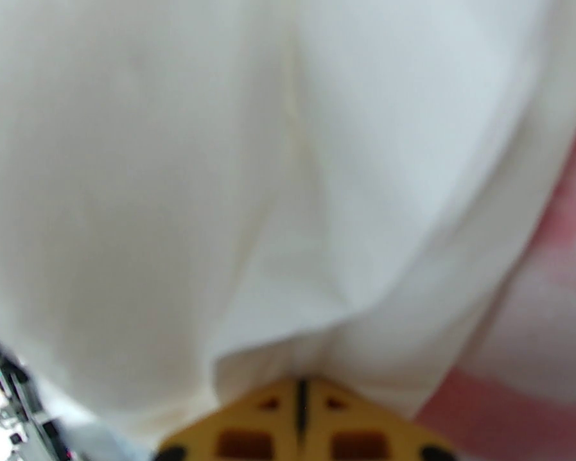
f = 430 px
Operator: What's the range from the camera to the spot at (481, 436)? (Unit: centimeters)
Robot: About 7.5 centimeters
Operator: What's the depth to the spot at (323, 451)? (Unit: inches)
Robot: About 2.5 inches
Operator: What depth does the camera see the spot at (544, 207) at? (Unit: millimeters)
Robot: About 57 millimeters
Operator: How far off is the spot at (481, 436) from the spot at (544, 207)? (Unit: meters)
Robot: About 0.051 meters
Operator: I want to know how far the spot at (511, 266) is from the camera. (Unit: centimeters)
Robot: About 6.3 centimeters
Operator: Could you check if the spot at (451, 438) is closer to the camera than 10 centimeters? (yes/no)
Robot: Yes
